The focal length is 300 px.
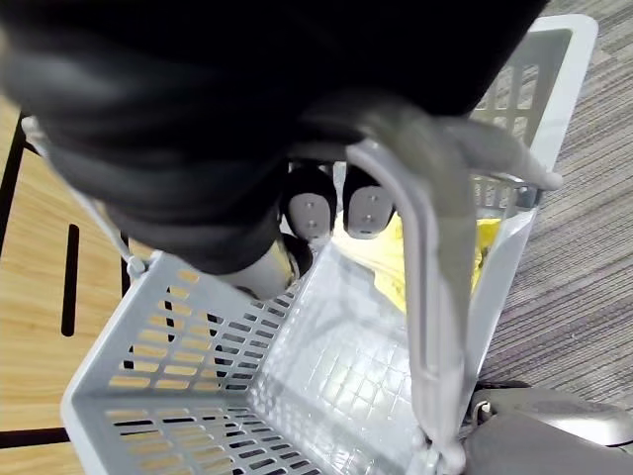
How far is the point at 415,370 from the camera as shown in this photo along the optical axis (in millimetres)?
79

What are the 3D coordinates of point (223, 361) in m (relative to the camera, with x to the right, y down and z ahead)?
(-0.095, 0.124, 0.332)

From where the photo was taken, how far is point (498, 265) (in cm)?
13.9

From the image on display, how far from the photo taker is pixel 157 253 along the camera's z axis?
0.25 meters

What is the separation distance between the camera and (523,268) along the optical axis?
50.8 centimetres

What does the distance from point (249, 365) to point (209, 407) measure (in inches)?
2.54

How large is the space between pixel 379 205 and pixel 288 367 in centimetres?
31.8

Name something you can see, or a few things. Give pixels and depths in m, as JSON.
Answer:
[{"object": "handle", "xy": [424, 297], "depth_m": 0.065}]

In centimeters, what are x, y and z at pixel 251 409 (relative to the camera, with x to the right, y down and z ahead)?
(-6.8, 19.2, 36.0)

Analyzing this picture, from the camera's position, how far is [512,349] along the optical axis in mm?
476

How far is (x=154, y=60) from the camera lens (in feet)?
0.14

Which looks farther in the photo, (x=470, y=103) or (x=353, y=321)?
(x=353, y=321)

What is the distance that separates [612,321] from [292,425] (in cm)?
48.6

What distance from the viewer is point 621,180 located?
0.49 m

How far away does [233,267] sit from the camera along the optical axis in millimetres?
81

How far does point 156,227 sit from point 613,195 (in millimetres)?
688

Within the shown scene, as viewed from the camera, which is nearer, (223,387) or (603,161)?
(223,387)

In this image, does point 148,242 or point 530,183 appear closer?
point 148,242
